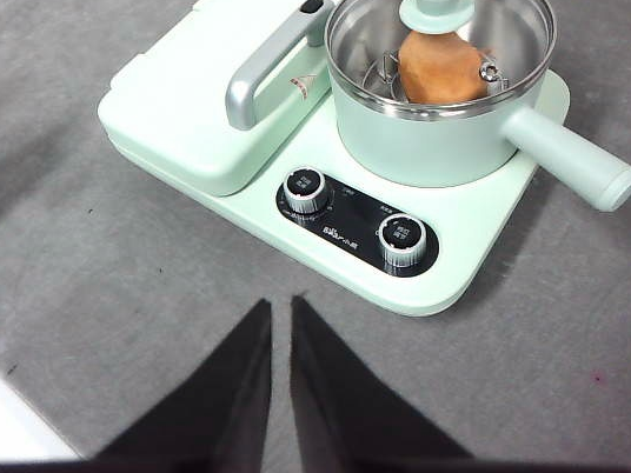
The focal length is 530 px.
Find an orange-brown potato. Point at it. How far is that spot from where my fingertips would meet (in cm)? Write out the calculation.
Where the fingertips would meet: at (283, 316), depth ≈ 12.3 cm
Orange-brown potato: at (438, 67), depth ≈ 37.3 cm
Forward = object depth - fingertip depth = 37.3 - 12.3 = 25.0 cm
Right of the fingertips ≈ 11.1 cm
Down from the fingertips ≈ -11.5 cm
Straight-line distance = √(forward² + right² + down²) = √(25.0² + 11.1² + (-11.5)²) = 29.7 cm
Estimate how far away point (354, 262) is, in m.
0.386
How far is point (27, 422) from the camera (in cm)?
42.1
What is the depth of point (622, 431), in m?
0.345
